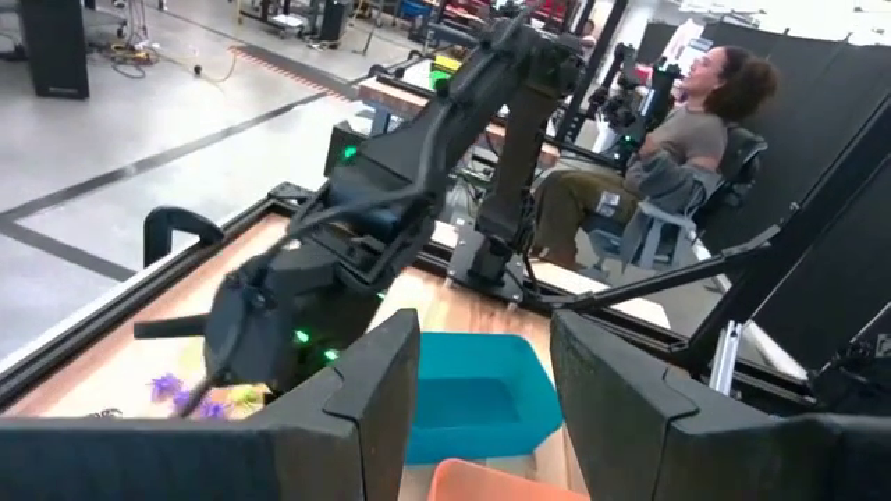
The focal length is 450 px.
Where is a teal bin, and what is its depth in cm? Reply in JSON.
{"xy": [487, 404], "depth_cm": 53.9}
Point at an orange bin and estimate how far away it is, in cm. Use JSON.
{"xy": [465, 480], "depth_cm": 38.3}
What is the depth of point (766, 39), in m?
3.59
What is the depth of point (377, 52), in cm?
563.8
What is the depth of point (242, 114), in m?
3.34
